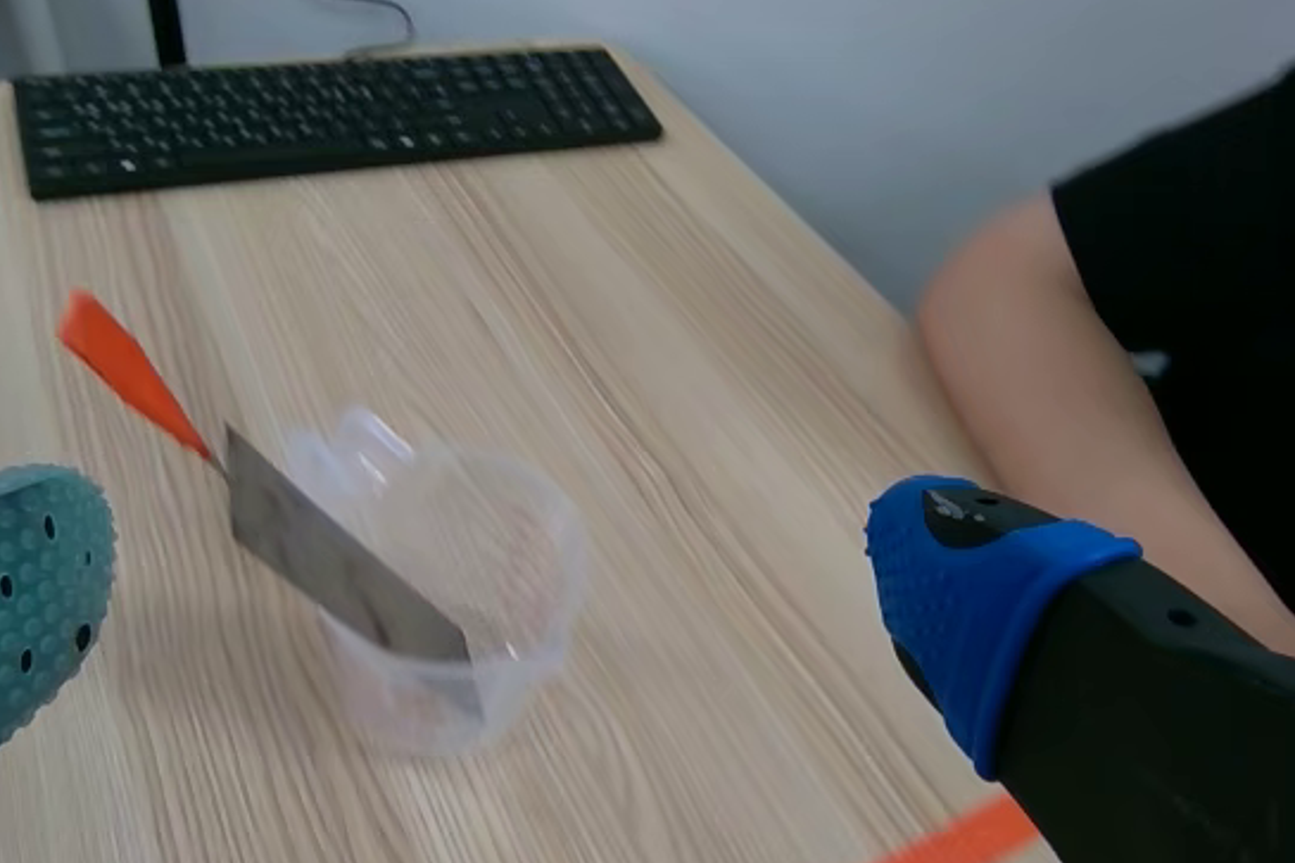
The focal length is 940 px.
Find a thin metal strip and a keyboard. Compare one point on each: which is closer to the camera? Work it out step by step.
Thin metal strip: at (343, 562), depth ≈ 30.2 cm
Keyboard: at (329, 96), depth ≈ 62.1 cm
Comparison: 30.2 < 62.1
Closer: thin metal strip
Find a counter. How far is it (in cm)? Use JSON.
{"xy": [590, 324], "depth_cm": 52.8}
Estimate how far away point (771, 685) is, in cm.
38.9
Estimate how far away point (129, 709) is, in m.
0.342
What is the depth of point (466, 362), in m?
0.493
